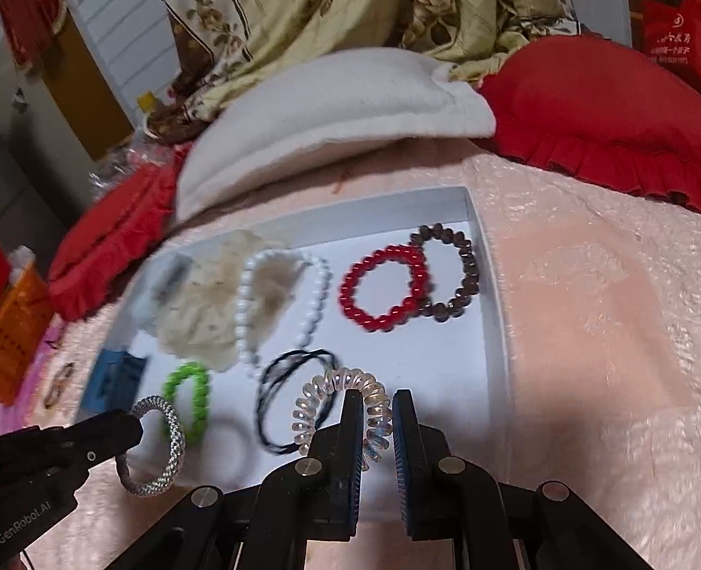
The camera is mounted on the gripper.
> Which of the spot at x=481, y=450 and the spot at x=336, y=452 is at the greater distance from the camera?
The spot at x=481, y=450
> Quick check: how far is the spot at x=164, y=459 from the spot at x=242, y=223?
~26.3 cm
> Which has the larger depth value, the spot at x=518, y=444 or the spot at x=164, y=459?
The spot at x=164, y=459
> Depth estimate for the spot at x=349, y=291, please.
~22.7 cm
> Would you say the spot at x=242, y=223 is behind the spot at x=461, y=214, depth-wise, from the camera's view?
Yep
